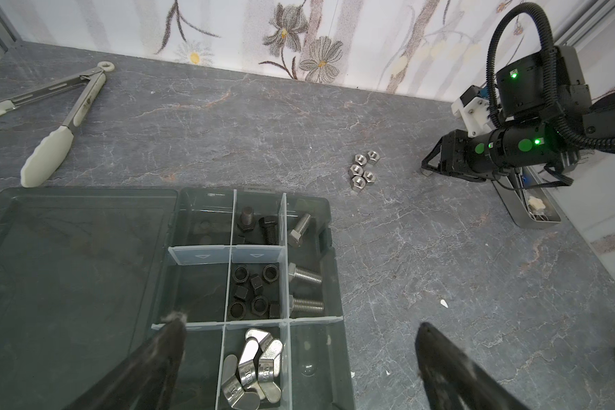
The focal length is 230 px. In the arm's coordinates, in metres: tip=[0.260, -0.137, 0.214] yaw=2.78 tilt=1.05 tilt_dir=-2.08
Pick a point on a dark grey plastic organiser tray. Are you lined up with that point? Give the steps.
Dark grey plastic organiser tray: at (67, 247)
Spot straight below the gripper: (253, 348)
Offset right in the picture ≈ -0.226 m
Offset up in the picture ≈ 0.096 m
Picture right, in the arm's axes = (cos(yaw), sin(yaw)) = (cos(2.78), sin(2.78)) = (-0.935, 0.354)
Picture up, in the arm's axes = (-sin(yaw), cos(yaw)) = (-0.354, -0.935)
Move = offset right × picture right + offset up × picture up = -0.226 × (-0.935, 0.354) + 0.096 × (-0.354, -0.935) = (0.177, -0.170) m
New position = tip + move = (0.260, -0.137) + (0.177, -0.170) = (0.437, -0.307) m
Distance to move = √(0.177² + (-0.170)²) = 0.245 m
Lined up (within 0.02 m)? 0.245 ≥ 0.02, so no
